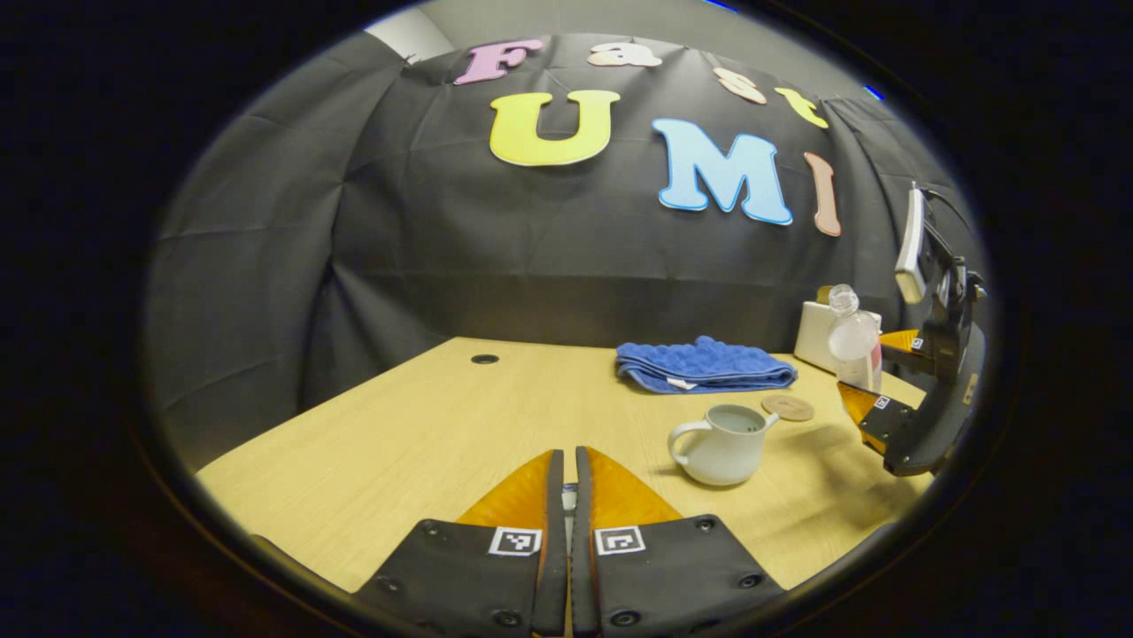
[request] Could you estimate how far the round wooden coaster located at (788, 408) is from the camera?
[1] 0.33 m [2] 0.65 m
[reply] 1
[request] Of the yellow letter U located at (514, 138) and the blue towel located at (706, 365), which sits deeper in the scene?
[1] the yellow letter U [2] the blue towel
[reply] 1
